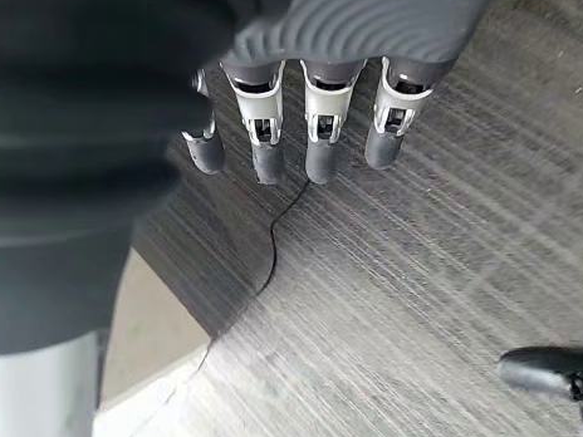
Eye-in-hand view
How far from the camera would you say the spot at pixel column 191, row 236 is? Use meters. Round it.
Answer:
I'd estimate 1.04m.
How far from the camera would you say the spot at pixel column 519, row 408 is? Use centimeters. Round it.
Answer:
Roughly 64cm.
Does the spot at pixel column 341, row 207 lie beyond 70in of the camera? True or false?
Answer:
False
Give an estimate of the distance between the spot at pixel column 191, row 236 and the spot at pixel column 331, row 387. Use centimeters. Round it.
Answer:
Around 51cm.
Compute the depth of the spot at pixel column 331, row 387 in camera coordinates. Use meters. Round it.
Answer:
The spot at pixel column 331, row 387 sits about 0.88m away.
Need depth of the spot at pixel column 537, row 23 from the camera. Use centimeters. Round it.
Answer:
Roughly 51cm.
